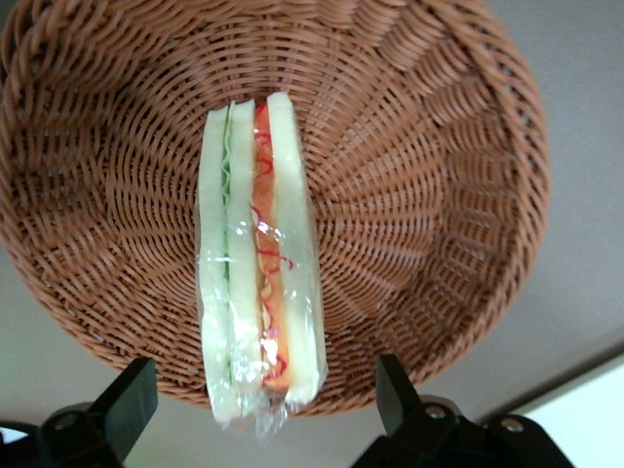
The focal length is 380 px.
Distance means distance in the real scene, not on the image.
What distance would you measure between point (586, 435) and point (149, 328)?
16.77 inches

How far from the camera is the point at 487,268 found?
0.220 m

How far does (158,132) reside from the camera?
21.5 cm

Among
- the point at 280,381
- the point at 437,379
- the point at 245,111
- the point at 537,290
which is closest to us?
the point at 280,381

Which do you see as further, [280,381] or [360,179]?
[360,179]

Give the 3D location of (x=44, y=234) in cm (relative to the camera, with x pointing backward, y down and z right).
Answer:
(-21.3, -0.3, -15.4)

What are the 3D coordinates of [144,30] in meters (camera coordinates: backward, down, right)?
(-0.177, -0.098, -0.080)

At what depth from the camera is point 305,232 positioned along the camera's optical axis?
17.2 centimetres

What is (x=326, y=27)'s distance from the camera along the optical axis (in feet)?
0.621

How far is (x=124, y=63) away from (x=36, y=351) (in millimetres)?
268

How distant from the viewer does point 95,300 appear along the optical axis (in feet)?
0.796

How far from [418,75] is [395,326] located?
0.166 metres

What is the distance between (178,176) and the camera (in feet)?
0.743

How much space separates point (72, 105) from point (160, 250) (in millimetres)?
99

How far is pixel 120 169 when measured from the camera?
22.5 cm

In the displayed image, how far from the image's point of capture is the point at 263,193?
173 millimetres

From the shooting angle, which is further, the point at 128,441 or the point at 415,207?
the point at 415,207
